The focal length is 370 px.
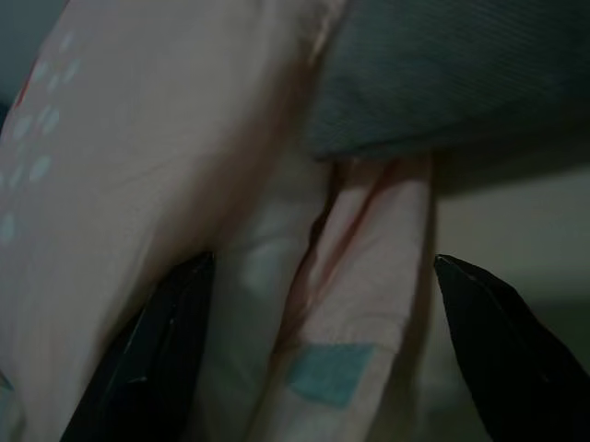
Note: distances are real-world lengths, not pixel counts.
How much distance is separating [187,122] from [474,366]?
10.1 centimetres

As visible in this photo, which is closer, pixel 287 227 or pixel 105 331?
pixel 105 331

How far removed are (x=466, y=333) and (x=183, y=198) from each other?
0.255ft

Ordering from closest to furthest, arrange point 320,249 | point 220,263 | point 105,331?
point 105,331, point 220,263, point 320,249

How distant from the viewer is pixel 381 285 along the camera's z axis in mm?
132

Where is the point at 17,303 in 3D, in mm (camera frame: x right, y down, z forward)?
(-89, 26, 121)

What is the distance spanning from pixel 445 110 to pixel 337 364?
0.082 metres

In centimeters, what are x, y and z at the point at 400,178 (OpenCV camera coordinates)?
(4.6, -1.9, 16.1)

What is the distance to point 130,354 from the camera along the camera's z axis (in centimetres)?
6.9

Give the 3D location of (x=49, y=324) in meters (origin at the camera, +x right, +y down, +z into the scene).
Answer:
(-0.064, 0.027, 0.098)

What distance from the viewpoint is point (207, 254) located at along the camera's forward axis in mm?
104

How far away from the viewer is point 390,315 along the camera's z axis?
0.411ft

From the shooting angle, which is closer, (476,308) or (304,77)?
(476,308)

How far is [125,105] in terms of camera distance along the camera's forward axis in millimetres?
127

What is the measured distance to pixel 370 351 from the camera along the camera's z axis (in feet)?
0.388

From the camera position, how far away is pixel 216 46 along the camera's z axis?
0.423ft

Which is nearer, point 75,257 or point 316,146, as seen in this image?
point 75,257

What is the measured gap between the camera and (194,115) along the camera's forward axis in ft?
0.374

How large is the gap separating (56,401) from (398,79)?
0.120 meters

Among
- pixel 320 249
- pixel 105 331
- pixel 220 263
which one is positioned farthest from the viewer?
pixel 320 249

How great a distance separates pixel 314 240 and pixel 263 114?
0.170 feet

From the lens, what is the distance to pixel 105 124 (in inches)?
5.01
